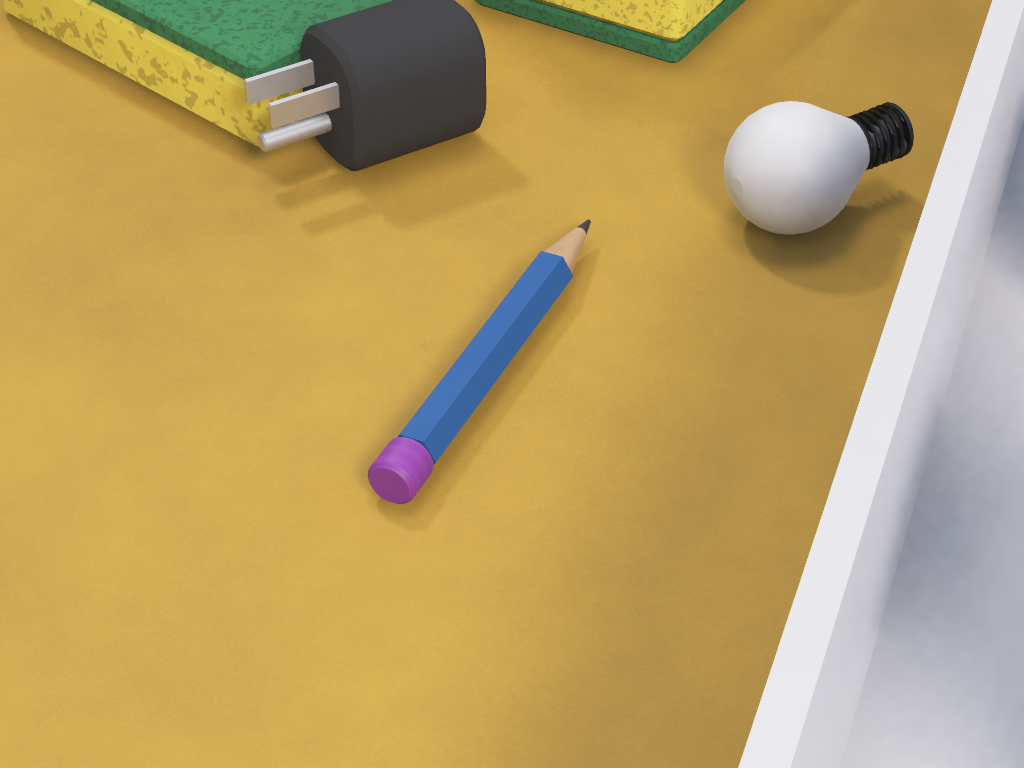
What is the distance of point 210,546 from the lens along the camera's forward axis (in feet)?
1.381

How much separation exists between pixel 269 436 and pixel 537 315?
6.6cm

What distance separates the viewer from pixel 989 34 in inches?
16.85

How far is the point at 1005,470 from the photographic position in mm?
434

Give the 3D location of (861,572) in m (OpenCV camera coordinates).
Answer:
(0.054, 0.029, 0.329)

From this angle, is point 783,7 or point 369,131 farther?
point 783,7

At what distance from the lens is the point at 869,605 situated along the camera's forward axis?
0.361 metres

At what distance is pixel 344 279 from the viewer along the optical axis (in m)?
0.490

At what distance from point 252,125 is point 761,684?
211 mm

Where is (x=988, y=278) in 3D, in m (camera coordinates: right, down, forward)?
(0.109, -0.024, 0.485)

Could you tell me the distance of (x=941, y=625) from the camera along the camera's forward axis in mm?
400

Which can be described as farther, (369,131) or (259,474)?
(369,131)

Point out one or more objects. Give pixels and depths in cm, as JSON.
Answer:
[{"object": "bulb", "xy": [808, 161], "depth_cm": 48.2}]

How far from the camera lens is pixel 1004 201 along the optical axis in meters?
0.509

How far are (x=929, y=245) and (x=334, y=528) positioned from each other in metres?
0.132

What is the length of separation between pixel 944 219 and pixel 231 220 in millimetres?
195

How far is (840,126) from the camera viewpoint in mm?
491

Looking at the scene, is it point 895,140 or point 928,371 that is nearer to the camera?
point 928,371
